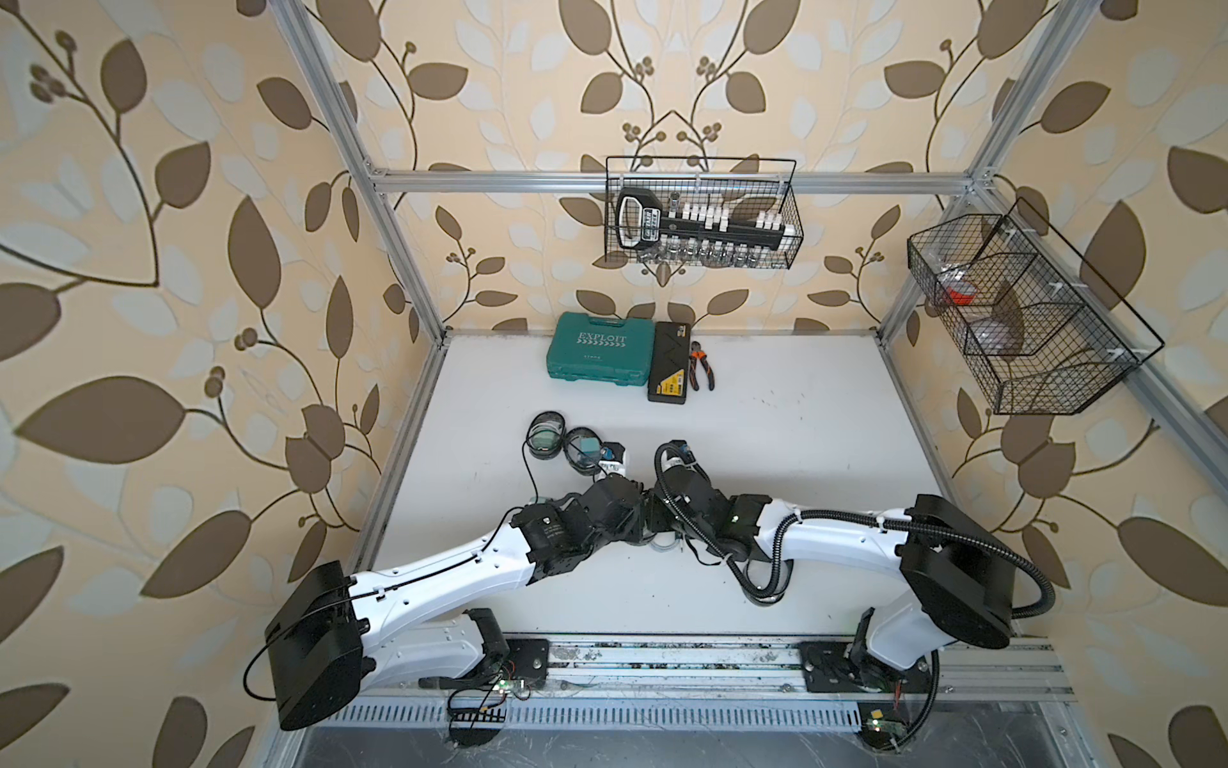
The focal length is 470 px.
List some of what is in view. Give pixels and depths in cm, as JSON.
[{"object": "orange black pliers", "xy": [696, 354], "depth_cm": 116.9}, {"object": "aluminium front rail", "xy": [574, 660], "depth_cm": 76.6}, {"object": "red item in basket", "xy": [960, 287], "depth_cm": 81.2}, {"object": "green plastic tool case", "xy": [585, 349], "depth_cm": 114.2}, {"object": "black socket set holder", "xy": [642, 221], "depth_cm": 86.0}]
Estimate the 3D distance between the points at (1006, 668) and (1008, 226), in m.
0.74
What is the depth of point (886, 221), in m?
1.01
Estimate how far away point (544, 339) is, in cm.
121.8
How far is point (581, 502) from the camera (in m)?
0.61
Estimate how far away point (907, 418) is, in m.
1.07
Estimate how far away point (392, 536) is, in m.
0.91
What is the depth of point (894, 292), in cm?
116.2
